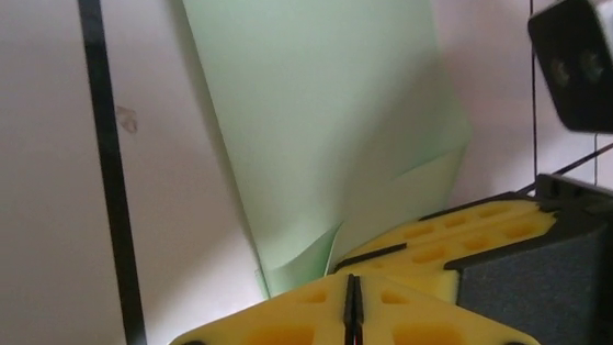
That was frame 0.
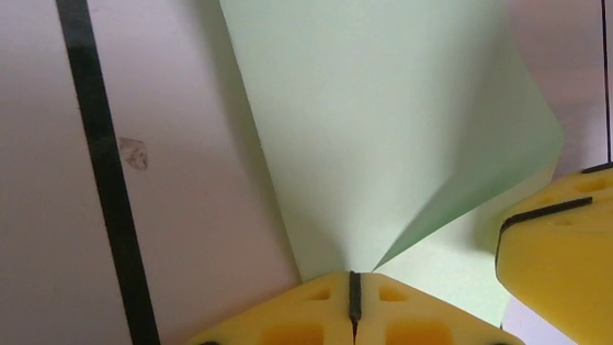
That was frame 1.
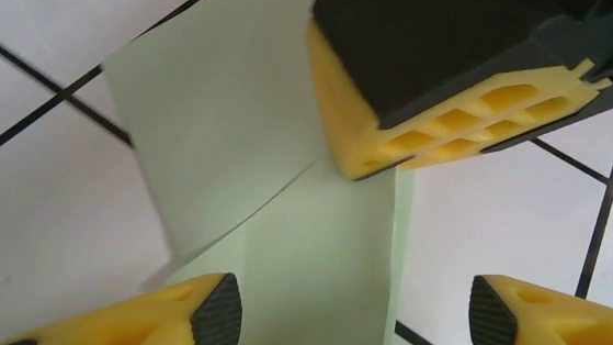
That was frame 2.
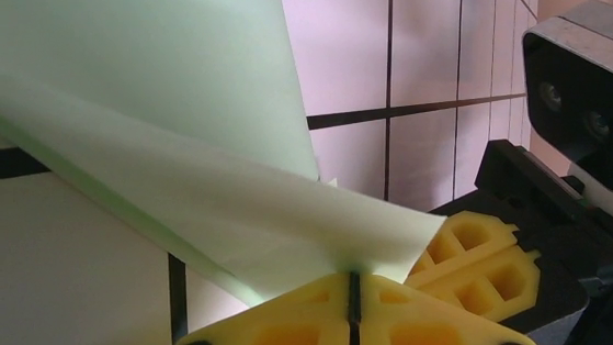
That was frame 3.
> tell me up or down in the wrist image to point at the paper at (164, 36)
up
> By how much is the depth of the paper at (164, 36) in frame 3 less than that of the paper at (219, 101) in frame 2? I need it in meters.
0.096m
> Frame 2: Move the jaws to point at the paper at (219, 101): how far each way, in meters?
left by 0.054m, up by 0.007m
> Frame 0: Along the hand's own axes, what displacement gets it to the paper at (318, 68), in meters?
left by 0.010m, up by 0.035m, forward by 0.049m
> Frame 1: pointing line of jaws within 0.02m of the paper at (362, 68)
nope
